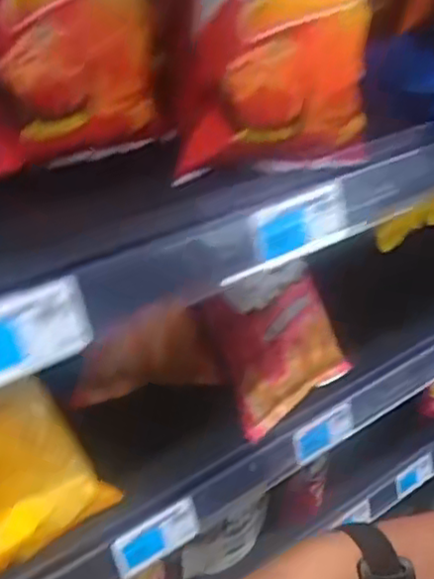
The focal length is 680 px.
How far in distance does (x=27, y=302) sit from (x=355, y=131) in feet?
0.808

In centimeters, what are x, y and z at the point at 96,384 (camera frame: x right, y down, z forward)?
(-12.0, 9.6, 68.0)

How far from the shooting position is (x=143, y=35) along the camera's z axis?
46.7 centimetres

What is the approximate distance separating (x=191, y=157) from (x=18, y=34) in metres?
0.117

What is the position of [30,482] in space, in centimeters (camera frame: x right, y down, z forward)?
(-14.3, 14.7, 50.8)

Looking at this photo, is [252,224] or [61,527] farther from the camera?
[61,527]

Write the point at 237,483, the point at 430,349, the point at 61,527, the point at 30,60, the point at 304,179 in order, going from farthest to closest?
the point at 430,349
the point at 237,483
the point at 61,527
the point at 304,179
the point at 30,60

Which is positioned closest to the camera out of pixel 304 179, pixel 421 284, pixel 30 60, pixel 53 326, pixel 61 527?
pixel 53 326

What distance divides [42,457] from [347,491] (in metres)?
0.573

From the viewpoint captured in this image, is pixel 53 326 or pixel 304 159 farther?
pixel 304 159

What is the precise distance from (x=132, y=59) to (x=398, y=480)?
2.404 feet

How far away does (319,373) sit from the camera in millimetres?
685

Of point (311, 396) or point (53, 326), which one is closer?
point (53, 326)

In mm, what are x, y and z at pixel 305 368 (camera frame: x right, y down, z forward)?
(87, 79, 667)

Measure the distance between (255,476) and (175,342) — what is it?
15.7 cm

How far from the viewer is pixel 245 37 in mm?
426

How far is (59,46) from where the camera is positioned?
17.07 inches

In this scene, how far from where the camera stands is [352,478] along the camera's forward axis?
984 millimetres

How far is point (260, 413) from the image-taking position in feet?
2.134

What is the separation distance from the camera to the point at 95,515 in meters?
0.544

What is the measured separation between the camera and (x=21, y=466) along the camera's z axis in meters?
0.509

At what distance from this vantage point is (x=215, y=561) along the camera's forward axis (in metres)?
0.802

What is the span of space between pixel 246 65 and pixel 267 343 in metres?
0.271
